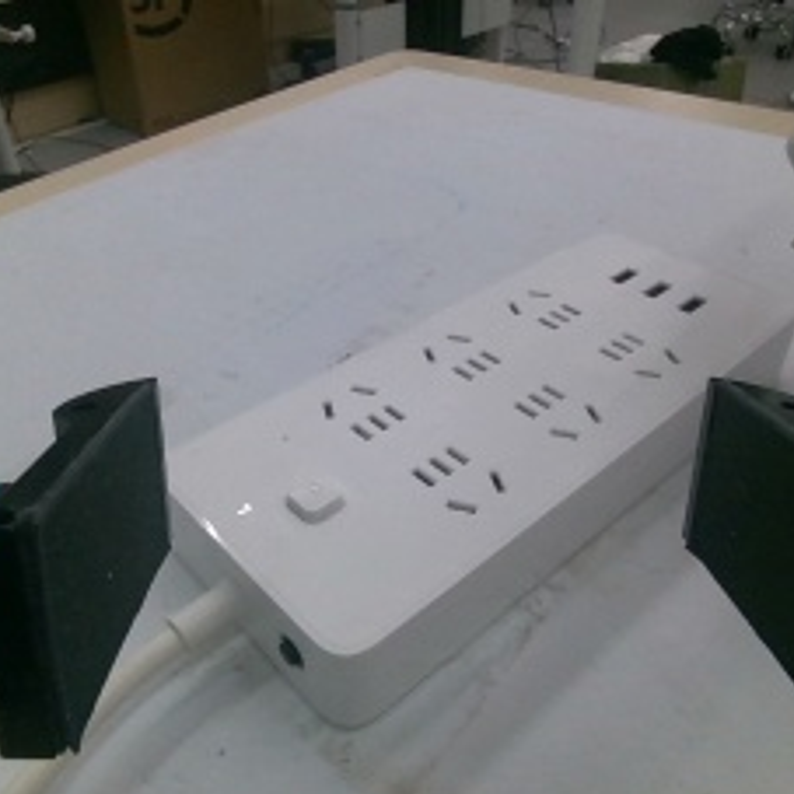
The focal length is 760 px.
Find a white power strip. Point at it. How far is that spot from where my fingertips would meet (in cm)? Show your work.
Where the fingertips would meet: at (425, 470), depth ≈ 11.4 cm
White power strip: at (390, 498), depth ≈ 19.7 cm
Ahead = object depth - fingertip depth = 19.7 - 11.4 = 8.3 cm
Right of the fingertips ≈ -0.2 cm
Down from the fingertips ≈ 1.3 cm
Total distance = sqrt(ahead^2 + right^2 + down^2) = sqrt(8.3^2 + (-0.2)^2 + 1.3^2) = 8.4 cm
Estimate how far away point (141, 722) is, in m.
0.18
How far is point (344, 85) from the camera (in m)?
0.59
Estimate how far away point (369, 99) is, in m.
0.56
